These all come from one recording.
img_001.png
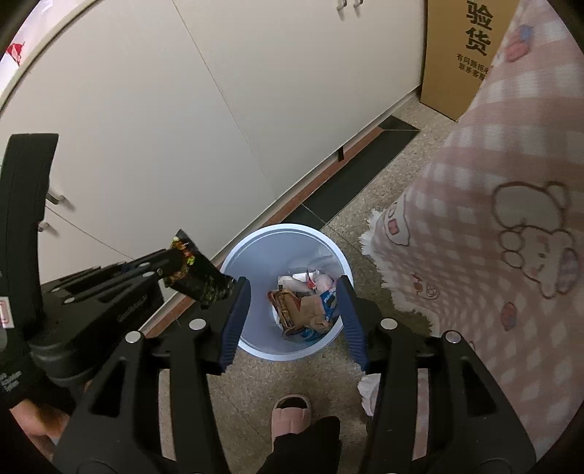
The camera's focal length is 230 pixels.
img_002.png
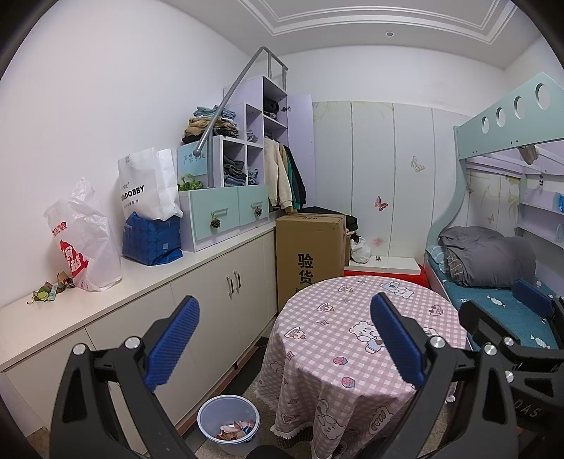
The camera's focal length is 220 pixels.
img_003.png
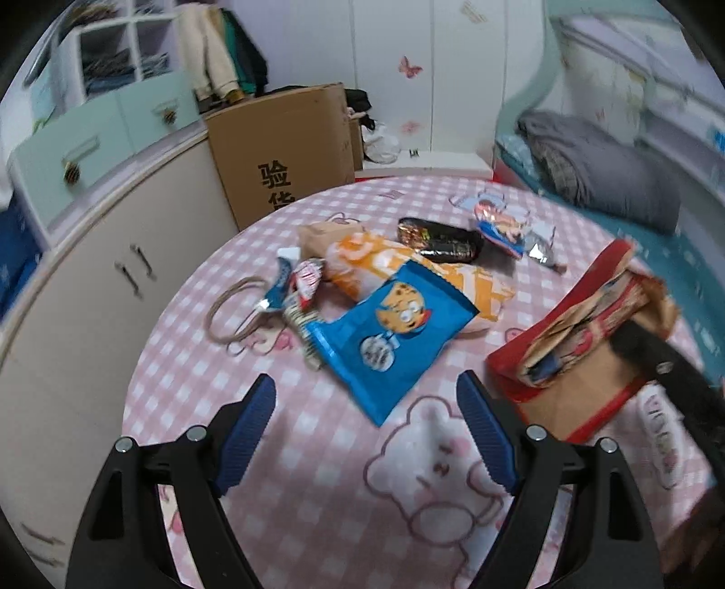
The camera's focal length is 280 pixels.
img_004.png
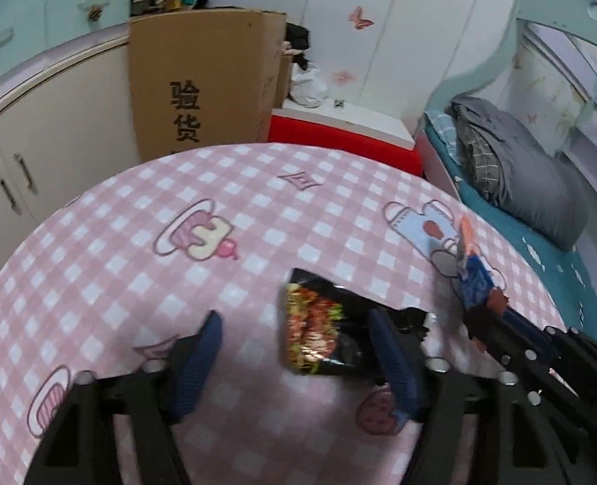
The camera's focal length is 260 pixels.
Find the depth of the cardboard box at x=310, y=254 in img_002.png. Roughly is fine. 1445 millimetres
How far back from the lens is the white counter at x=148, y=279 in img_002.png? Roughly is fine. 686 millimetres
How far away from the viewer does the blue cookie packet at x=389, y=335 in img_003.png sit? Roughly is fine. 137 millimetres
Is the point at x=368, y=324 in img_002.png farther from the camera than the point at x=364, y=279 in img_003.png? yes
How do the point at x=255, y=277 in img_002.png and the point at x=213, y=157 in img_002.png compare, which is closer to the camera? the point at x=213, y=157 in img_002.png
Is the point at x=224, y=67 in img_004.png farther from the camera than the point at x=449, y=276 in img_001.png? yes
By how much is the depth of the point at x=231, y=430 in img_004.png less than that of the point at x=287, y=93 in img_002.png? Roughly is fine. 1821 millimetres
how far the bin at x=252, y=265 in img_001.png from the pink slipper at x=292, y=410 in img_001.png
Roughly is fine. 394 millimetres
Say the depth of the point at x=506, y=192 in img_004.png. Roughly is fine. 756 millimetres
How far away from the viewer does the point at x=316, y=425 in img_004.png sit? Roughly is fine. 99 millimetres
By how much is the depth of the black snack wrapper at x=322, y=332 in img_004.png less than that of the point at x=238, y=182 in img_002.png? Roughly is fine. 1162 millimetres
